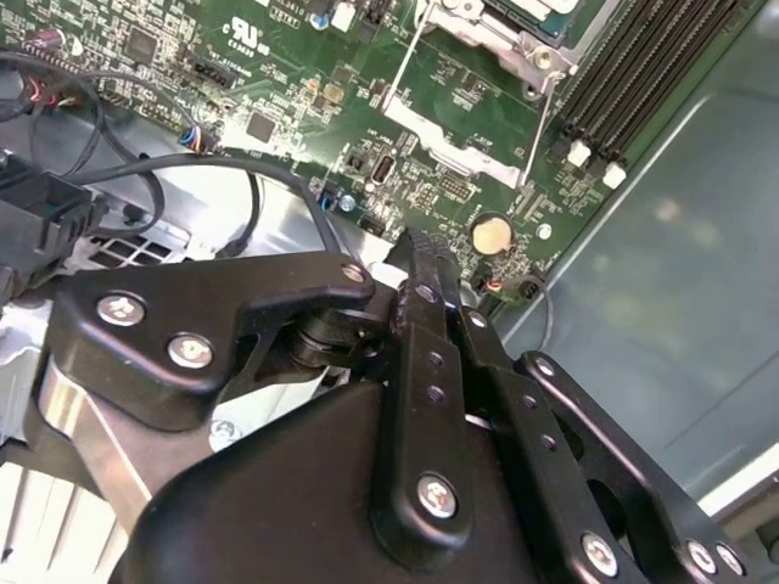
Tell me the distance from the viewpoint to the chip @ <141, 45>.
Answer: approximately 21 cm
